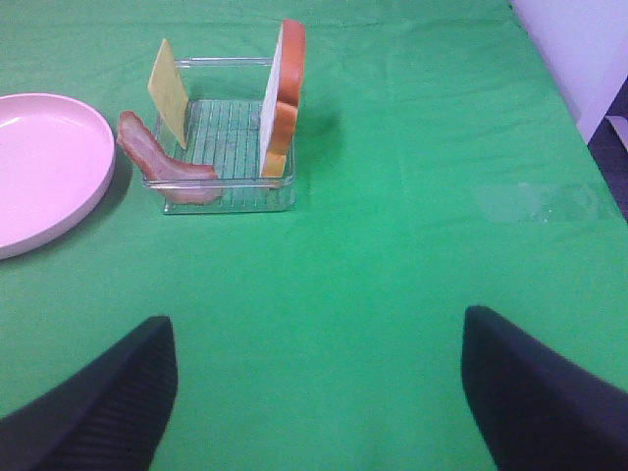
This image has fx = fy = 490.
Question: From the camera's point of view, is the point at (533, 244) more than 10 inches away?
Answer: Yep

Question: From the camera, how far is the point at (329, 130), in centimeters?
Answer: 54.2 centimeters

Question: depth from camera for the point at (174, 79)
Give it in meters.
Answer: 0.521 meters

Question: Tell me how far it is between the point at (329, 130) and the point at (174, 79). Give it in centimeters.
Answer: 17.3 centimeters

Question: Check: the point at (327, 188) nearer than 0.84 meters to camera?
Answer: Yep

